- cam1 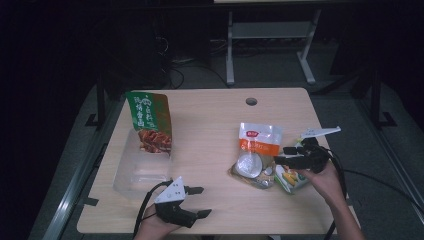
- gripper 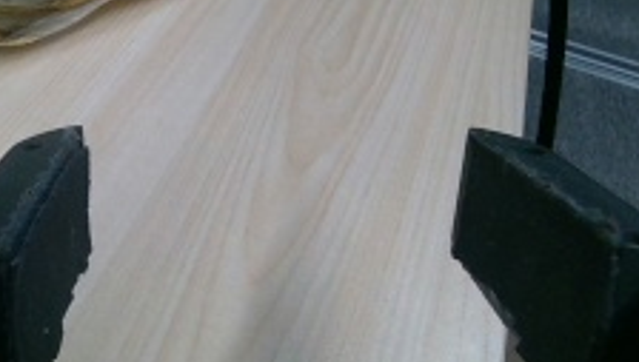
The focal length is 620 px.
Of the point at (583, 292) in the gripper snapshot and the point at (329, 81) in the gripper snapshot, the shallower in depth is the point at (583, 292) in the gripper snapshot.
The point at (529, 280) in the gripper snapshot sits four inches from the camera.
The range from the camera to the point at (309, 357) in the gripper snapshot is six inches.
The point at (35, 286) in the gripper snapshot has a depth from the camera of three inches.
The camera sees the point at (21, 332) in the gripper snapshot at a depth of three inches.
